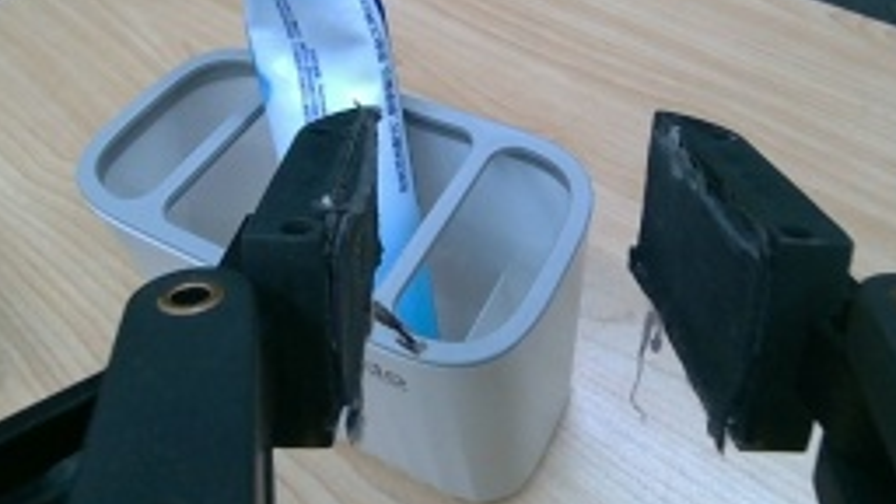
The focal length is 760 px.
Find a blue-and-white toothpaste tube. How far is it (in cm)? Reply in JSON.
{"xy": [313, 12], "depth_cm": 21.1}
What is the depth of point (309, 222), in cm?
7.5
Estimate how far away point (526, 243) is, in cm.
24.0
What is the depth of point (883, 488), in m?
0.065
